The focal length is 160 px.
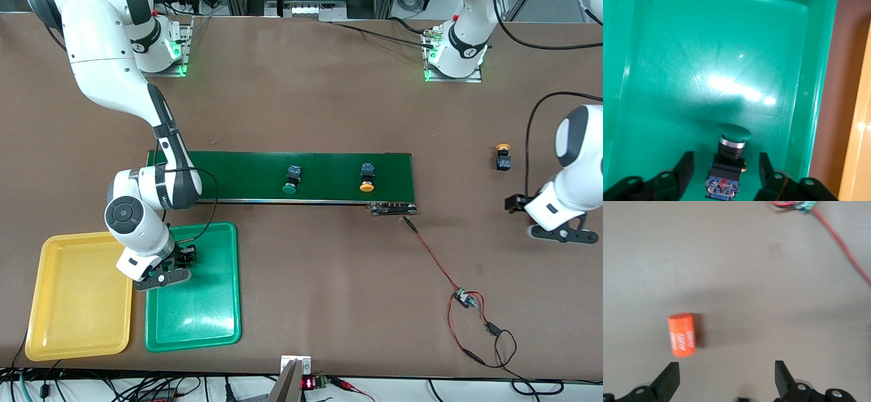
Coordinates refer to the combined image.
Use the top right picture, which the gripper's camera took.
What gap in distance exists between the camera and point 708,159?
0.20m

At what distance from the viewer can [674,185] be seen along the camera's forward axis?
10.2cm

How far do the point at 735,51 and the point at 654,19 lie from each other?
10.4 centimetres

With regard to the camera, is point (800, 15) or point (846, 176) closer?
point (846, 176)

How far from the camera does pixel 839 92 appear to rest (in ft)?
0.68

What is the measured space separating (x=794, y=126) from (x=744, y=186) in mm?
98

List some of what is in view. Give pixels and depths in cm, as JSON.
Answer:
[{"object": "green tray", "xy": [708, 62], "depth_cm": 19.8}, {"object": "green button", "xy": [728, 157], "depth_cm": 17.7}]

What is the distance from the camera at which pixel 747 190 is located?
20.5 cm

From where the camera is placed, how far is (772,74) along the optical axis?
0.667 feet

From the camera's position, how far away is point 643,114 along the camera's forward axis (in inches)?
7.62

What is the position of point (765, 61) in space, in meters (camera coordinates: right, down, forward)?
(0.034, -0.050, 0.203)

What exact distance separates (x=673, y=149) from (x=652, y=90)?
75 millimetres

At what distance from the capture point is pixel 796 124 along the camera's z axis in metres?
0.20

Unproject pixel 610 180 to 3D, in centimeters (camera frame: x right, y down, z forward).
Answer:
(-15.1, 9.4, 19.1)

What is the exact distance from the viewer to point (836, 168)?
206mm

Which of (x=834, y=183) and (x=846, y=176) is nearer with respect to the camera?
(x=846, y=176)

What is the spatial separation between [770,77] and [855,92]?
0.360 ft
